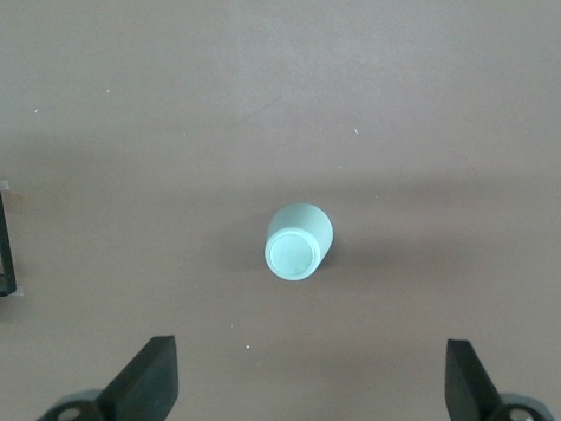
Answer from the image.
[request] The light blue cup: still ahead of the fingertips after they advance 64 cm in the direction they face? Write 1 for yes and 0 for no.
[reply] 0
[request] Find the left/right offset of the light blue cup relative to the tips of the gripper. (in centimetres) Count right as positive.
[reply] -3.3
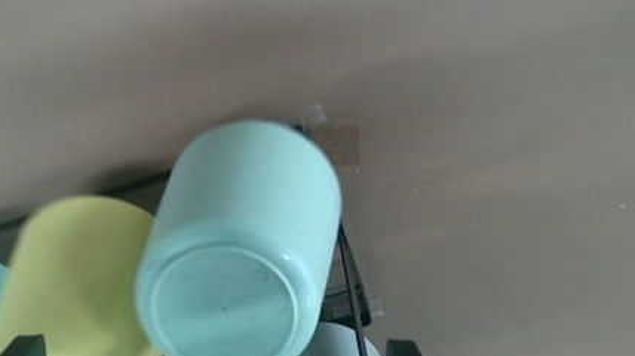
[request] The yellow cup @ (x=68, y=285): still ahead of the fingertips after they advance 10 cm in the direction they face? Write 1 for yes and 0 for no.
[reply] 0
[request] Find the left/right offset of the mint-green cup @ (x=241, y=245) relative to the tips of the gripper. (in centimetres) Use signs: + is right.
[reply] +0.6
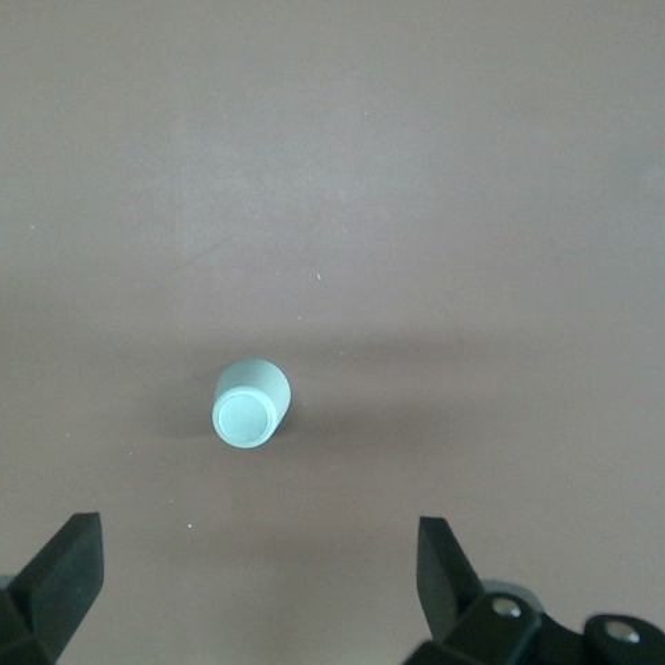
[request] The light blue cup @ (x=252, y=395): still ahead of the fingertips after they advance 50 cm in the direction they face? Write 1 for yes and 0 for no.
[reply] 0
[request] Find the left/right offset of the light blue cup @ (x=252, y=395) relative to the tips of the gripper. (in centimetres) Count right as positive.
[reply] -2.8
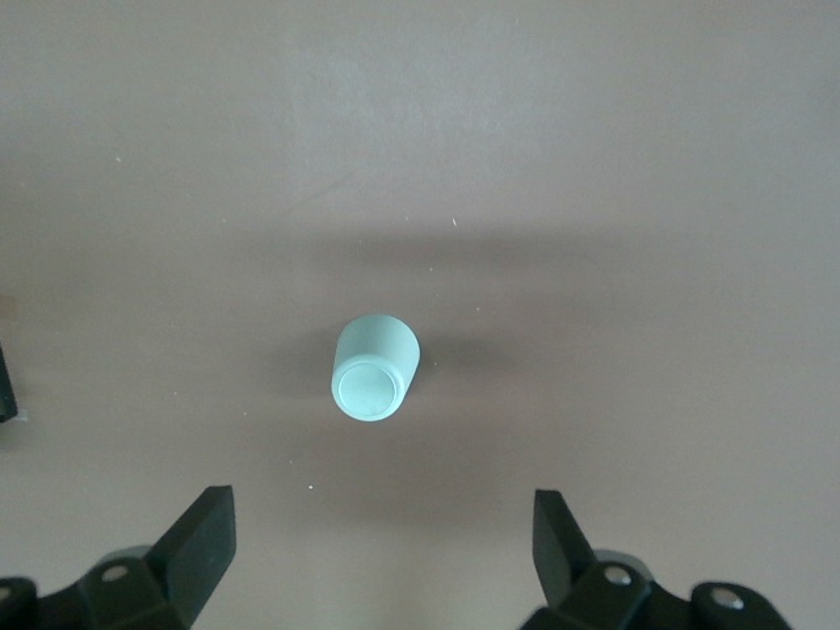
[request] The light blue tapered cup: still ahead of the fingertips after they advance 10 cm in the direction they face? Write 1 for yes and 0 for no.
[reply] 1
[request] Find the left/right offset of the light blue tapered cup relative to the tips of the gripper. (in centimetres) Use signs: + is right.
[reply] -2.2
